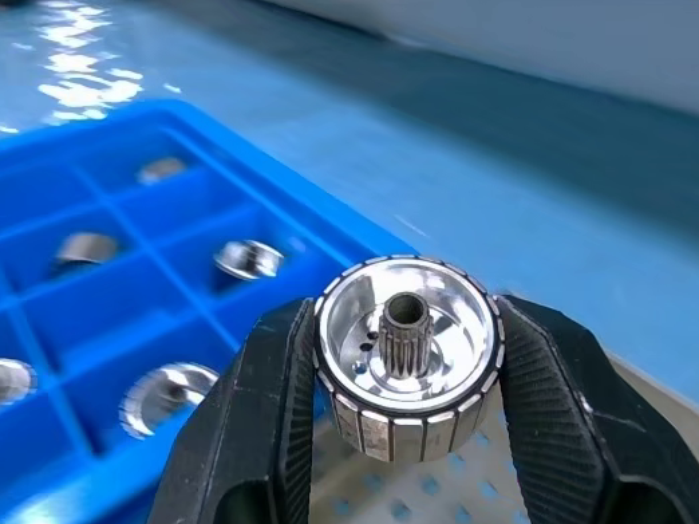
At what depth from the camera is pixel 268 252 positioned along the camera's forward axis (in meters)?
0.233

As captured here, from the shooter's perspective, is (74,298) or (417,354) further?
(74,298)

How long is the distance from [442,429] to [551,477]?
0.019m

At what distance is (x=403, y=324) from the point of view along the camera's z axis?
0.085 meters

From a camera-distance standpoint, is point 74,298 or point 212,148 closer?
point 74,298

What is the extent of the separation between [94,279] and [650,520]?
20.5cm

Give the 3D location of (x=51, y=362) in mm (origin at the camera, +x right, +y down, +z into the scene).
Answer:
(-118, 40, 206)

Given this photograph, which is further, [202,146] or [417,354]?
[202,146]

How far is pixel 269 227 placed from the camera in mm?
243

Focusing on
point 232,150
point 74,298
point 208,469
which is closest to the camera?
point 208,469

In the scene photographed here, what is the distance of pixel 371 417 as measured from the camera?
0.085 metres

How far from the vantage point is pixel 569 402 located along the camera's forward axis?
0.223ft

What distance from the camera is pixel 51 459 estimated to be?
17.2cm

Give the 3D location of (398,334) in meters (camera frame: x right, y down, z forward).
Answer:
(0.008, 0.012, 0.086)

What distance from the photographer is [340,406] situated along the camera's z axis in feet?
0.291

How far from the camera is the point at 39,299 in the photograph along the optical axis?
201 mm

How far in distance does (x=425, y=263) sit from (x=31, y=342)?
0.159 m

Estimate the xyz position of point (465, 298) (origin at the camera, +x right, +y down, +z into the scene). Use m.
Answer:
(0.021, 0.007, 0.097)

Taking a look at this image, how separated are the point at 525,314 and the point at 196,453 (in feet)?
0.180

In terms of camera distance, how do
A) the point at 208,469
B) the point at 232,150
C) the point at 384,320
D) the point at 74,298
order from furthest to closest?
1. the point at 232,150
2. the point at 74,298
3. the point at 384,320
4. the point at 208,469

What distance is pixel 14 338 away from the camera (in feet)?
0.652
